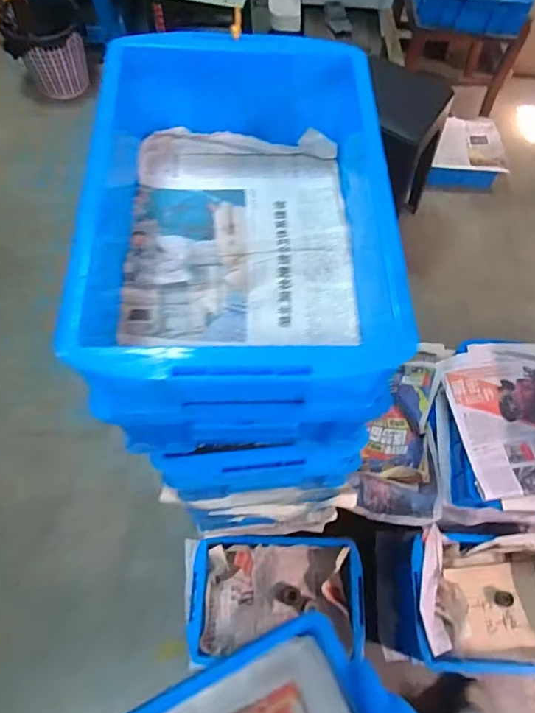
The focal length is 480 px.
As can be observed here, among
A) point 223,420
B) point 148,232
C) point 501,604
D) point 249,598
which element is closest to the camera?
point 223,420

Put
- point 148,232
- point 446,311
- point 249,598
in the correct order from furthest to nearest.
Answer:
point 446,311, point 249,598, point 148,232

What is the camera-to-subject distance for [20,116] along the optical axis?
192.7cm

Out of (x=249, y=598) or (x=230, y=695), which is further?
(x=249, y=598)

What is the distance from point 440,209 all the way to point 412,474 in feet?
3.80

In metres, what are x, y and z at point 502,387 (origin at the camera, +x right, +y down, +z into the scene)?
(0.481, 0.062, 0.957)

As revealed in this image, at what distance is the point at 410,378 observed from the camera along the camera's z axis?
1118 millimetres

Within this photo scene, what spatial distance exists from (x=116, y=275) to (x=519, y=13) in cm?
163.0

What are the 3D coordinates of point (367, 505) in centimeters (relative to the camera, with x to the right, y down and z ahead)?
(20.9, 31.1, 98.6)

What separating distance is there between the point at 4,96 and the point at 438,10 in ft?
5.33

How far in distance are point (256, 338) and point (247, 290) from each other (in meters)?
0.05

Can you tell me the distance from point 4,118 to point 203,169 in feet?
6.06

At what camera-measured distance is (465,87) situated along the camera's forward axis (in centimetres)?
194.6

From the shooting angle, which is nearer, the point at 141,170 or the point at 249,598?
the point at 141,170

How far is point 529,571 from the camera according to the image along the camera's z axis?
97.9cm

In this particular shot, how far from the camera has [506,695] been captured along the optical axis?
42.00 inches

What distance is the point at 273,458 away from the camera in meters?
0.53

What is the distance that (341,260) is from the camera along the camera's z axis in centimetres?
46.6

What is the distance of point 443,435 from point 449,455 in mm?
44

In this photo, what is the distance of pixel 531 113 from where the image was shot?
201.9 centimetres

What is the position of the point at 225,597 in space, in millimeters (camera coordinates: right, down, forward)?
(-92, 532, 1052)

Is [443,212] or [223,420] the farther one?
[443,212]

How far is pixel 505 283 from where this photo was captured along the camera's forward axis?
167.5 centimetres
